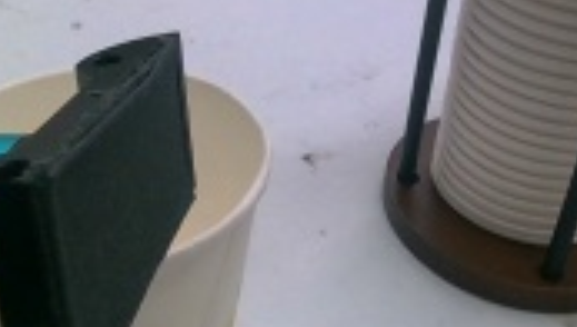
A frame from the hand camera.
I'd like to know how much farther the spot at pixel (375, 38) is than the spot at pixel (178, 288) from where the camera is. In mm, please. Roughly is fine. 250 millimetres
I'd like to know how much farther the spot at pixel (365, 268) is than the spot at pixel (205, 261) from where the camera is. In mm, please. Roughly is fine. 109 millimetres
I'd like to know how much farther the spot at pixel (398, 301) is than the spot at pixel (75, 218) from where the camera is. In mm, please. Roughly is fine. 166 millimetres
